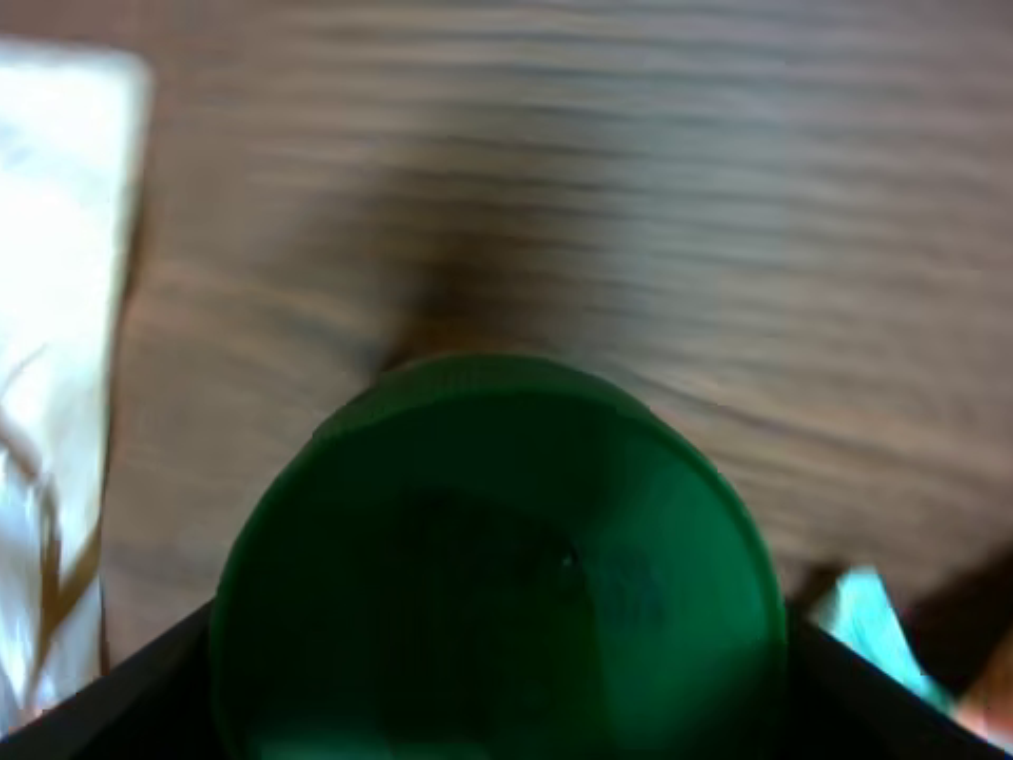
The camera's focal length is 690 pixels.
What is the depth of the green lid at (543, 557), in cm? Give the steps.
Real span: about 5.5 cm
Opposite edges: (231, 557), (767, 557)
Span in pixels = 767 - 231 = 536 px
Distance = focal length * real span / span in pixels = 690 * 5.5 / 536 = 7.1 cm
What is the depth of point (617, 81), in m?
0.144
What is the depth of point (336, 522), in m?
0.068
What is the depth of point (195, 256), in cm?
15.6
